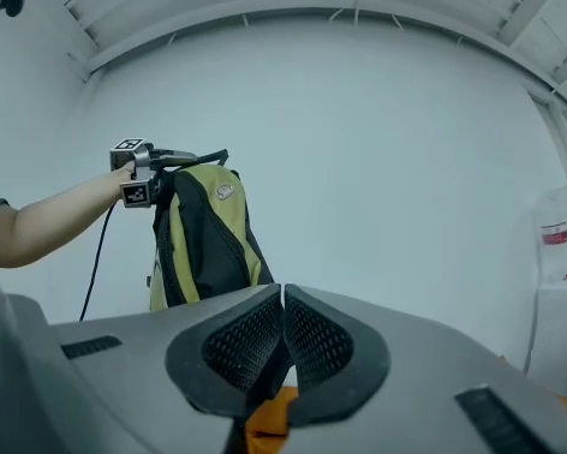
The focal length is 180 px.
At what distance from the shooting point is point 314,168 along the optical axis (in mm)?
629

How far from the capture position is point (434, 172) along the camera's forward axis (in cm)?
59.8

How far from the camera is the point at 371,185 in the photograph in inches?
23.94

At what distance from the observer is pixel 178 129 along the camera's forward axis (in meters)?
0.680

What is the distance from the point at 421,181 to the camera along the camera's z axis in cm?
59.7

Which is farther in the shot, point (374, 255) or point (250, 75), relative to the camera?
point (250, 75)

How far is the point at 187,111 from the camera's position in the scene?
69.1 cm

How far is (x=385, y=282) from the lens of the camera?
1.838ft

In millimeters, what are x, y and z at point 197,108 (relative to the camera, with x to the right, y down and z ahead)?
(-407, -541, 690)

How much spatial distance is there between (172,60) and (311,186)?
120.9cm

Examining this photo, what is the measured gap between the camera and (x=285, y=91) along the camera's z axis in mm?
682

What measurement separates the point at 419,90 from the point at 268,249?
1084 millimetres

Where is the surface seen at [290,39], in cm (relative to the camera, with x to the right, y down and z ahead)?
(3.8, -108.7, 72.8)

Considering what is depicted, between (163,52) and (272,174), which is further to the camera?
(163,52)

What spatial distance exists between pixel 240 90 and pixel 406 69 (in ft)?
3.071

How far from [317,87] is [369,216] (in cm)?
62.8

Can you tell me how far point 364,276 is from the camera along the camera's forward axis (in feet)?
1.862

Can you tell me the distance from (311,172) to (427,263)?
541 mm

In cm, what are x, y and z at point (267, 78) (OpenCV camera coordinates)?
(-8.0, -70.6, 69.6)

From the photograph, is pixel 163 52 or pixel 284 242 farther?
pixel 163 52

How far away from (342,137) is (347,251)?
0.437 metres
